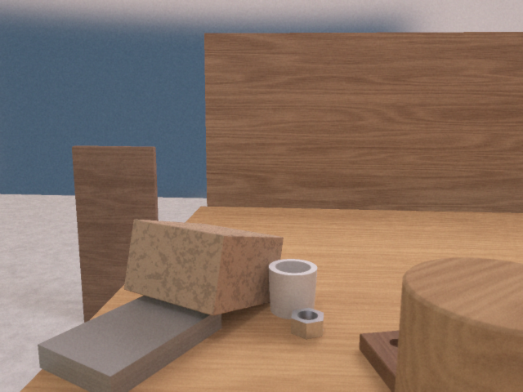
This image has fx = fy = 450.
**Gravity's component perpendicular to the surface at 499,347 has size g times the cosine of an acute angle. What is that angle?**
90 degrees

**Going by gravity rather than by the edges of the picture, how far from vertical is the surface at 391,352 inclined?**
90 degrees

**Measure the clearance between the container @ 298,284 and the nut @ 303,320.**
0.5 cm

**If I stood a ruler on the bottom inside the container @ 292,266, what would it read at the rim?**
2.7 cm

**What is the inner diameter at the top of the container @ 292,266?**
2.4 cm

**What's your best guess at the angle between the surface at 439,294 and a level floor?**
0 degrees

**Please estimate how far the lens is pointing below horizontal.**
11 degrees

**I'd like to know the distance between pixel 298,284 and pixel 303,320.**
2.5 cm

